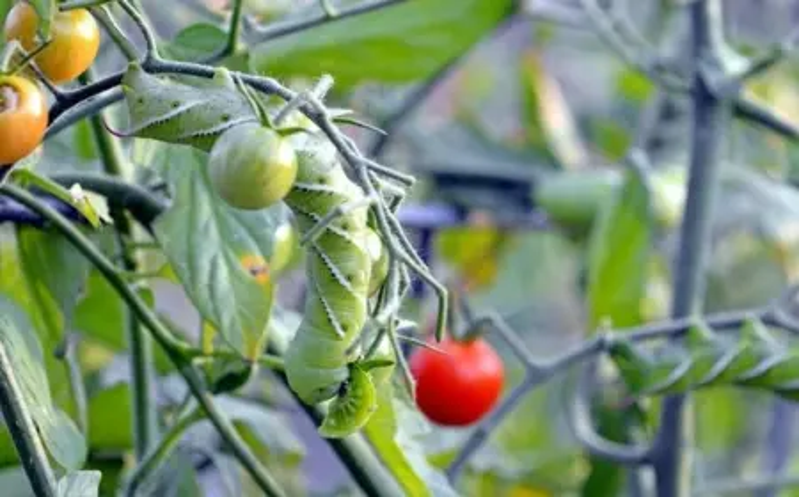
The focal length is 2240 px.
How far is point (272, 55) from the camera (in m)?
0.575
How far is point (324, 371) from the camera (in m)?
0.381
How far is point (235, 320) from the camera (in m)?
0.454
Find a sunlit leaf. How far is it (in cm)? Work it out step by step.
Pixel: (219, 251)
Edge pixels: (174, 146), (260, 352)
Span in pixels = sqrt((260 - 174)^2 + (352 - 146)^2) = 223 px
Actual span ≈ 4.6 cm
Distance = focal length * actual span / span in pixels = 2240 * 4.6 / 223 = 46.2 cm
